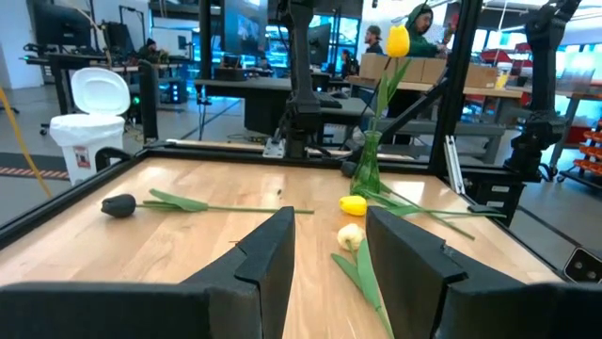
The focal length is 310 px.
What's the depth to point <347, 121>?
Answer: About 51.0 inches from the camera.
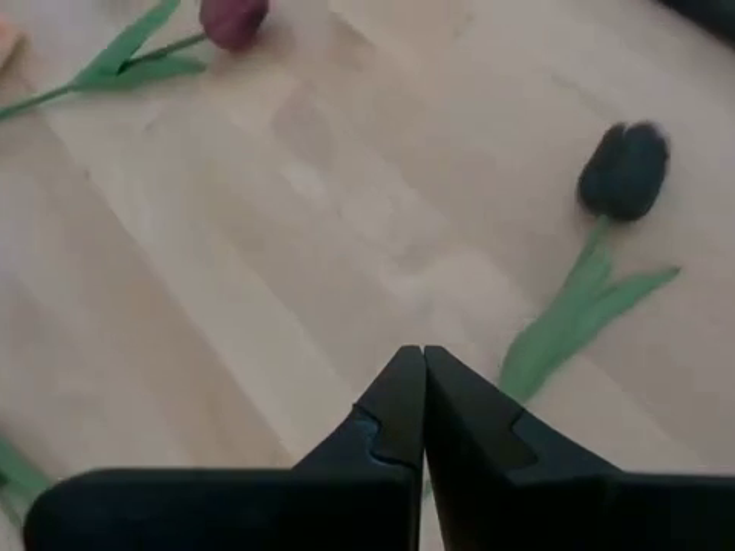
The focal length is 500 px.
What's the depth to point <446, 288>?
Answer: About 9.8 inches from the camera.
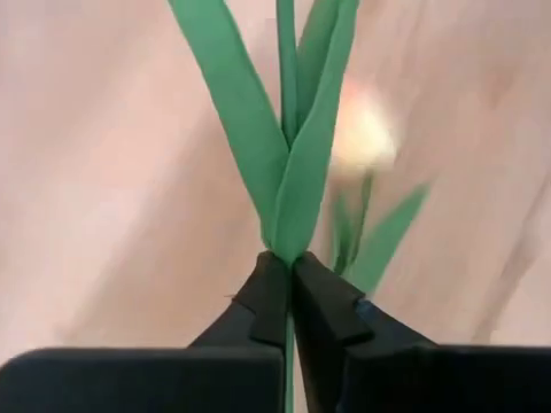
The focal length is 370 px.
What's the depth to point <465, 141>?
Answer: About 8.2 inches from the camera.
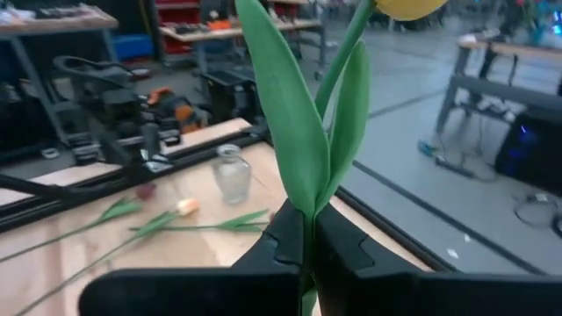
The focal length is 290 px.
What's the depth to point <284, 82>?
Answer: About 3.5 inches from the camera.
